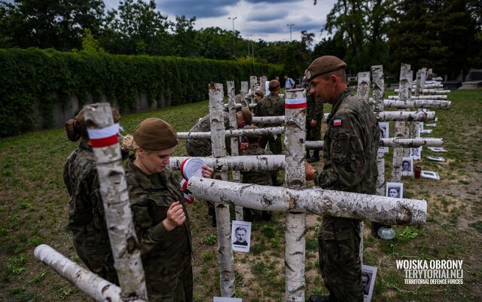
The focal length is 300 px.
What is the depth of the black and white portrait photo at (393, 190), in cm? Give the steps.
Edges: (385, 190), (403, 190)
True size ≈ 28.6 cm
Size in the image = 403 − 385 = 18 px
Distance from the camera = focal length × true size ÷ size in the image = 300 × 28.6 ÷ 18 = 476.7 cm
